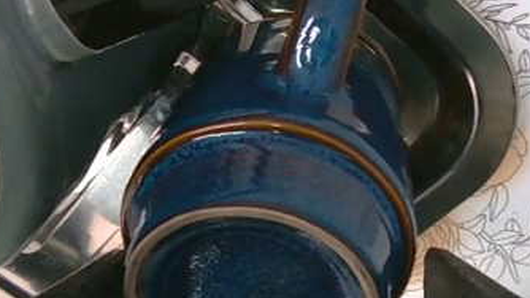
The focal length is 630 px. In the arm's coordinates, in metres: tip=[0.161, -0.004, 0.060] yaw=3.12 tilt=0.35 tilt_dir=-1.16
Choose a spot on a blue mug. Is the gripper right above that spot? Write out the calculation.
Blue mug: pixel (268, 214)
Where the gripper would land: (278, 262)
Gap right in the picture ≈ 0.003 m
Gap up in the picture ≈ 0.035 m
Picture right, in the arm's axes = (cos(yaw), sin(yaw)) = (cos(3.12), sin(3.12)) = (-1.000, 0.022)
Picture up, in the arm's axes = (-sin(yaw), cos(yaw)) = (-0.022, -1.000)
Move = gap right × picture right + gap up × picture up = 0.003 × (-1.000, 0.022) + 0.035 × (-0.022, -1.000) = (-0.004, -0.035) m
New position = tip + move = (0.161, -0.004) + (-0.004, -0.035) = (0.157, -0.039) m
Length of the move = √((-0.004)² + (-0.035)²) = 0.035 m
Lined up (within 0.02 m)? 0.035 ≥ 0.02, so no
